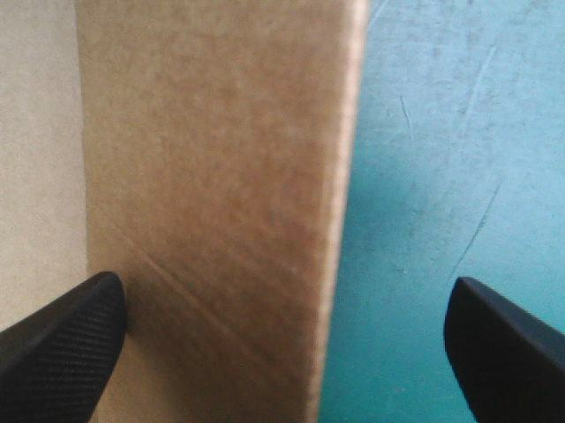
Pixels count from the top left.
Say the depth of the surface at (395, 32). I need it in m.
~0.161 meters
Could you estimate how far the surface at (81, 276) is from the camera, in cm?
~19.0 centimeters
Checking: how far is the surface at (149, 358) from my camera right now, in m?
~0.123 meters
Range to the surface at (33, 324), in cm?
~8.9 centimeters
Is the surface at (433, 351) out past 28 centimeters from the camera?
no
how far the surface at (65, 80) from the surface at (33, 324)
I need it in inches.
~4.5 inches
